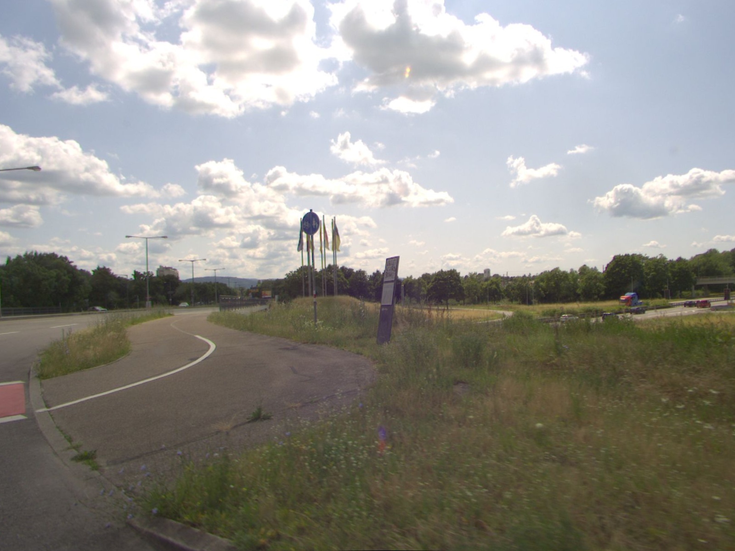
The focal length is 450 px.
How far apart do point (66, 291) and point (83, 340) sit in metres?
76.7

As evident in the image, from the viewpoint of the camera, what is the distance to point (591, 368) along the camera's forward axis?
6.31 metres

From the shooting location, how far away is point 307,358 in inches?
360

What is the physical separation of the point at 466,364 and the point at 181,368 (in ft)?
17.3

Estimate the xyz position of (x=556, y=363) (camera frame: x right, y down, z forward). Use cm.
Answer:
(297, 132, 693)

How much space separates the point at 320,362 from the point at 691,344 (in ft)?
20.3

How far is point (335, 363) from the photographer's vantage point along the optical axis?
329 inches

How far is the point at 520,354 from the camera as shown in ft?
25.3

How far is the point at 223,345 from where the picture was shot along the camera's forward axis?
11.5 meters

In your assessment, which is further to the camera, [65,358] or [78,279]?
[78,279]

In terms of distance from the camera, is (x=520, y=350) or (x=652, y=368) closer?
(x=652, y=368)

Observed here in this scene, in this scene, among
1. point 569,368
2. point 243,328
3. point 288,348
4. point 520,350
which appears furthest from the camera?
point 243,328

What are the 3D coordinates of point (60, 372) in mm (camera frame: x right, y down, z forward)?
(-5887, 1786, 8891)

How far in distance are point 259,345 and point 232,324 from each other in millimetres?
6065

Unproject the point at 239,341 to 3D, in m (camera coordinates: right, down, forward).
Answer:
(-3.43, 1.70, 12.24)

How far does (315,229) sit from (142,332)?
332 inches

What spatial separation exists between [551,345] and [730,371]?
8.62ft

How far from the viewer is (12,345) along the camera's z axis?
557 inches

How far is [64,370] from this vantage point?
8.99m

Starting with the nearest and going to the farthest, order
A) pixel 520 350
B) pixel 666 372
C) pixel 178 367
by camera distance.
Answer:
pixel 666 372, pixel 520 350, pixel 178 367

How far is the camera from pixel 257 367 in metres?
8.30

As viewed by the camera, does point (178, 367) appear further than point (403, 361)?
Yes

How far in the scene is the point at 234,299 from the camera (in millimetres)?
35465
